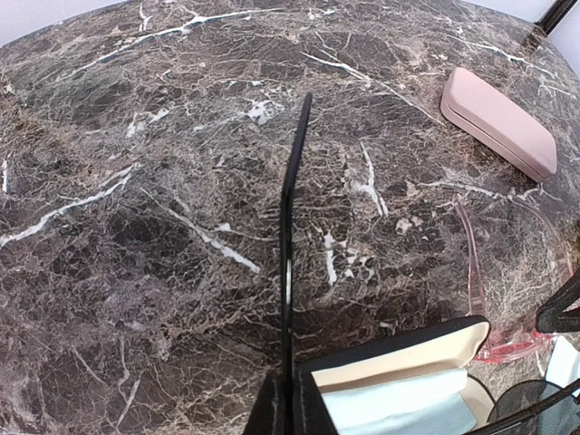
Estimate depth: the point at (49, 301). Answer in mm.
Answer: 195
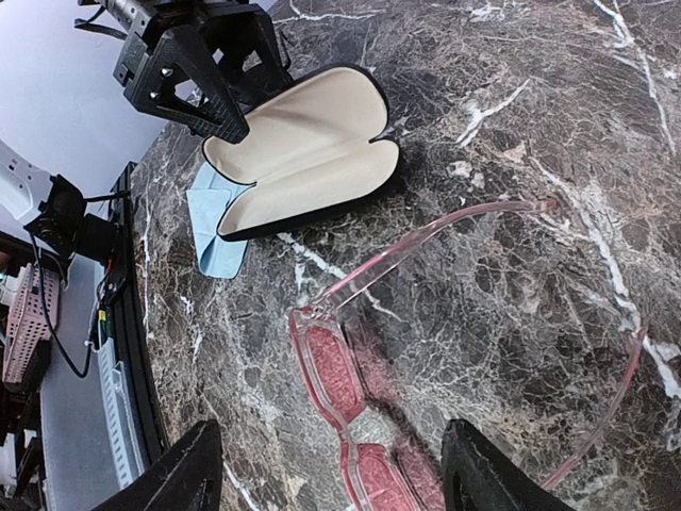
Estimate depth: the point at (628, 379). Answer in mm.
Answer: 121
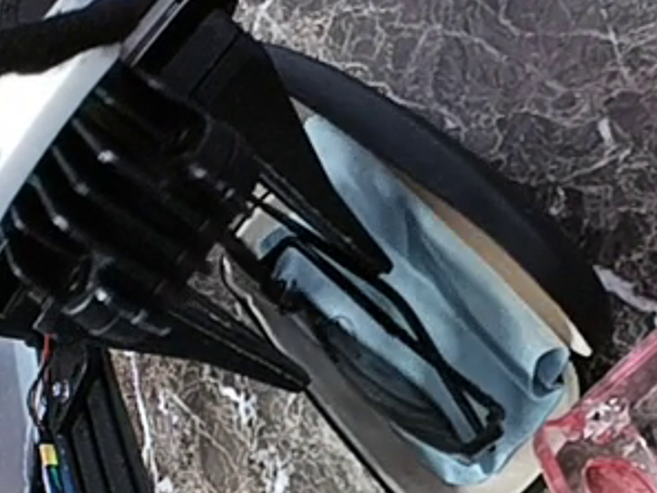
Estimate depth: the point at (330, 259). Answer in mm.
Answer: 211
